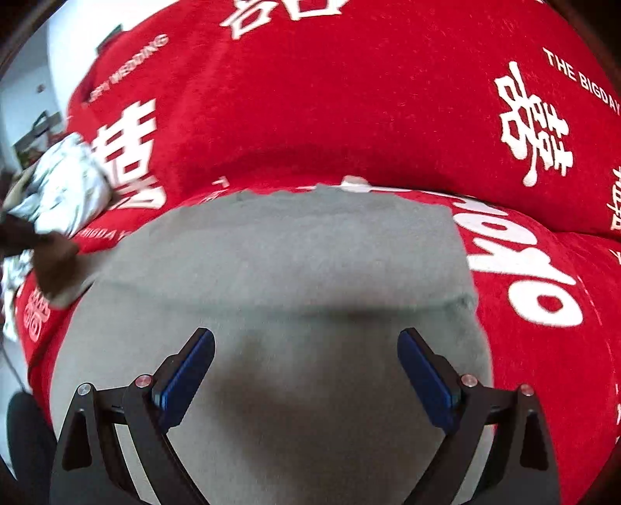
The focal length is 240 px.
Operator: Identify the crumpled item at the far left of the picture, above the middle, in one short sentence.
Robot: It is a bunched-up piece of light blue and white cloth.
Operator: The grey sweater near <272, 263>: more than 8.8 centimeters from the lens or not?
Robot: Yes.
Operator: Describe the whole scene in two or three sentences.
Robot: A grey garment is laid out and partly folded on a red fabric surface printed with white characters and lettering. Two dark gripper fingers with blue pads reach in from the bottom of the view. A crumpled light-coloured cloth lies off to the left.
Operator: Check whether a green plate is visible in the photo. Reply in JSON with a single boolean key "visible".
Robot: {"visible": false}
